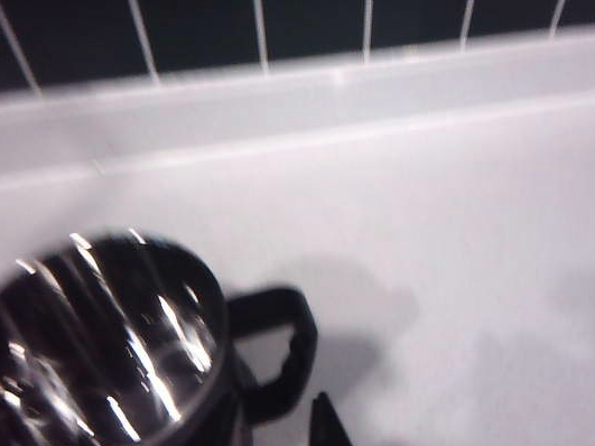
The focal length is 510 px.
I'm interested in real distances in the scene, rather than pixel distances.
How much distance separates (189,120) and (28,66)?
10.5 centimetres

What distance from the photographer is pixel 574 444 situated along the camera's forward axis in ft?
0.799

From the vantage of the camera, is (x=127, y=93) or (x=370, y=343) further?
(x=127, y=93)

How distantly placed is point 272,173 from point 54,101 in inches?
6.01

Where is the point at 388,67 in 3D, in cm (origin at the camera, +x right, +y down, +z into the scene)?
(6.7, -11.5, 37.4)

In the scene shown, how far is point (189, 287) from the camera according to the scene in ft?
0.598

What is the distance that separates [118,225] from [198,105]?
10.0cm

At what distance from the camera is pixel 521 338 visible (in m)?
0.282

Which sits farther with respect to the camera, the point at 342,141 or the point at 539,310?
the point at 342,141

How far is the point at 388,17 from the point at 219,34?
0.391ft

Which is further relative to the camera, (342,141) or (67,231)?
(342,141)

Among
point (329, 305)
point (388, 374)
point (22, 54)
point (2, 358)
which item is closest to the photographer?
point (2, 358)

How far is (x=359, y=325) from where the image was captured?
0.292 metres

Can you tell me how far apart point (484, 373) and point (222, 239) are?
17.8cm

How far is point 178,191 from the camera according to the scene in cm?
36.9

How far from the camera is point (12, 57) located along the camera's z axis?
1.089 ft

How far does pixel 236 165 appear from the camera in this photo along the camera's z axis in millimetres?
386

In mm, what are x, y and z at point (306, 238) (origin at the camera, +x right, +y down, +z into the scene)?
(6, 10, 336)

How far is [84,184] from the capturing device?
0.375 meters

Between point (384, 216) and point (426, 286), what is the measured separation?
0.061m

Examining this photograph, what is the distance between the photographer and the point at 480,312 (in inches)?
11.59

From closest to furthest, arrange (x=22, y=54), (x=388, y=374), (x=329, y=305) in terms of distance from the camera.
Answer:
(x=388, y=374) < (x=329, y=305) < (x=22, y=54)

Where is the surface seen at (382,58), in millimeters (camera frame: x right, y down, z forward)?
(64, -123, 376)
